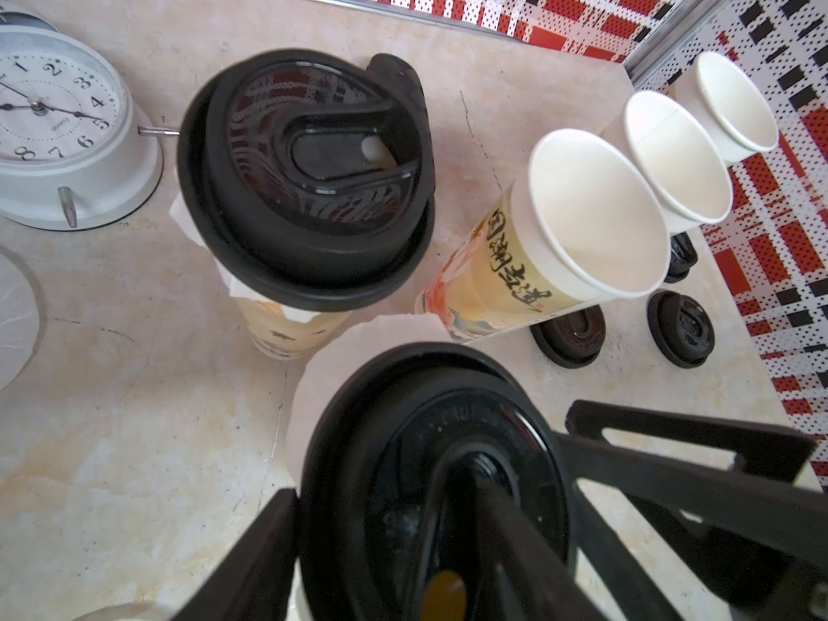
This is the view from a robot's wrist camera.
[request] From which side should air be blown at the white alarm clock to move it away from the photo's middle, right or left? Answer in JSON.
[reply] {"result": "right"}
[request] From this camera angle, which side of the white alarm clock should you avoid searching to find the cup: left or right? Answer in JSON.
[reply] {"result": "left"}
[request] If they were matching objects, which would take up more pixels in this wrist-camera shot, the black lid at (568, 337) or the cup? Answer in JSON.
[reply] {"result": "the cup"}
[request] If fog creeps into the image from the bottom edge, which of the white alarm clock or the black lid is swallowed first? Answer in JSON.
[reply] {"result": "the black lid"}
